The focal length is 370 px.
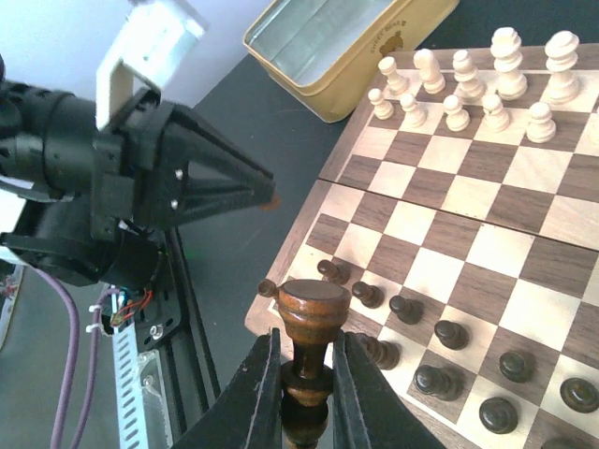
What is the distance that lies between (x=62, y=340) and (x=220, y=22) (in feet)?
1.723

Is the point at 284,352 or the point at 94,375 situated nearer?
the point at 284,352

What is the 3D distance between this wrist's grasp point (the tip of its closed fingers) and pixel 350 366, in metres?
0.026

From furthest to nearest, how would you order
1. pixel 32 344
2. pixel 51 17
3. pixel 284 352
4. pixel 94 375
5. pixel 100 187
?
pixel 32 344, pixel 51 17, pixel 94 375, pixel 284 352, pixel 100 187

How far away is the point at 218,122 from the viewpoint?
51.4 cm

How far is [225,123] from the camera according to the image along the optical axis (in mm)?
503

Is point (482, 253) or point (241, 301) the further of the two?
point (241, 301)

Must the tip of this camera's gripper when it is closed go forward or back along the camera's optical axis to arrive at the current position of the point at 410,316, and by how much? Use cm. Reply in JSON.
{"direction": "forward", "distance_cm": 13.3}

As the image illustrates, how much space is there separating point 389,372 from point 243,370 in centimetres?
18.5

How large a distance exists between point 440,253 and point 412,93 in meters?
0.148

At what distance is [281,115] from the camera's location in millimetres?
440

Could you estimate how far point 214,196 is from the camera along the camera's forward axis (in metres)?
0.245

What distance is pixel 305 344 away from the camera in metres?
0.086

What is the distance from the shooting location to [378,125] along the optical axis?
31.6 cm

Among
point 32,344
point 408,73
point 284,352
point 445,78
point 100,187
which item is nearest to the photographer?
point 100,187

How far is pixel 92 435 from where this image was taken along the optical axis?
0.393 metres

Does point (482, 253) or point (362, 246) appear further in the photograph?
point (362, 246)

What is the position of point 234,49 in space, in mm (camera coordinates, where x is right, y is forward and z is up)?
(-101, 604, 293)

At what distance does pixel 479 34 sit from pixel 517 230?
208mm

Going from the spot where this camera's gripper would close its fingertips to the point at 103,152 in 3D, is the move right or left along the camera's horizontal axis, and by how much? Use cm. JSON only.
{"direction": "left", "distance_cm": 9.8}

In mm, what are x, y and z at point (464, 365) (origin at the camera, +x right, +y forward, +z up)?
(97, 208, -80)

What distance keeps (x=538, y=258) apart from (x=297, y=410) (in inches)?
7.29

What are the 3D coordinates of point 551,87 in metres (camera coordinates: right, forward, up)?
(0.167, 0.236, 0.090)

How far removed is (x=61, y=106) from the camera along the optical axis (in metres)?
0.202

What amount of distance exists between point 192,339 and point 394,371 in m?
0.220

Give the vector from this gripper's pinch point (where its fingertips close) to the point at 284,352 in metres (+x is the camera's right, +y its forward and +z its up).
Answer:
(-0.011, 0.180, -0.062)

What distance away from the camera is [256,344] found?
3.25 inches
